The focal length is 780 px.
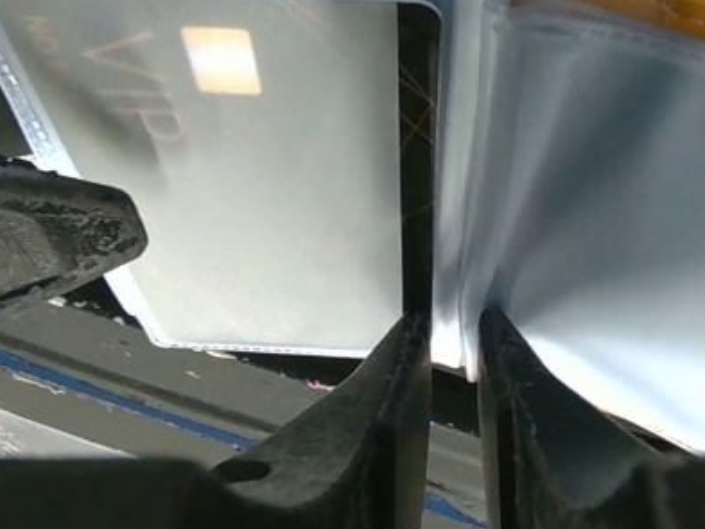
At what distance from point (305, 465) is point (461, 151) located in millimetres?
51

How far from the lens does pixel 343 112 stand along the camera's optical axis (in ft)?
0.349

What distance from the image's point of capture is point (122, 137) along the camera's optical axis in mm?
115

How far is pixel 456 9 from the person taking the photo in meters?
0.090

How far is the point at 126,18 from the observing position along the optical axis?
98 millimetres

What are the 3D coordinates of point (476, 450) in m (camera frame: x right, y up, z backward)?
(0.034, -0.050, -0.207)

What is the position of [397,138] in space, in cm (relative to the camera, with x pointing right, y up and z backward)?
(0.7, 1.8, -10.9)

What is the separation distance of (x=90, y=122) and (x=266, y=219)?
30 millimetres

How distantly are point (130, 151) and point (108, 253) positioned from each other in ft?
0.050

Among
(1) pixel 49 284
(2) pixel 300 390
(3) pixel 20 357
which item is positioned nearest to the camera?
(1) pixel 49 284

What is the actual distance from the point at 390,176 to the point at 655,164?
3.9 cm

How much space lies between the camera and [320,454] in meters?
0.084

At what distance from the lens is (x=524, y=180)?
0.113m

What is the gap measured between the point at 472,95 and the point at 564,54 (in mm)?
14

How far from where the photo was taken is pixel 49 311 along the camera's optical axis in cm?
23.9

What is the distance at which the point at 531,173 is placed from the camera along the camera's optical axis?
11.1 centimetres

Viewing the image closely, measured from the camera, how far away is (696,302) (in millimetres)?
112

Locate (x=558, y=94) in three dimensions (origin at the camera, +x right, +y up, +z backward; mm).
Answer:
(27, 22, -97)

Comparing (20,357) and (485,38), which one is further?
(20,357)

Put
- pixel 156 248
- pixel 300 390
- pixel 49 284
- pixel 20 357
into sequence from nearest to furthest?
pixel 49 284, pixel 156 248, pixel 300 390, pixel 20 357

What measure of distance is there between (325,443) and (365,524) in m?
0.014

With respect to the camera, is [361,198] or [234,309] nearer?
[361,198]

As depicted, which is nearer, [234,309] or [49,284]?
[49,284]
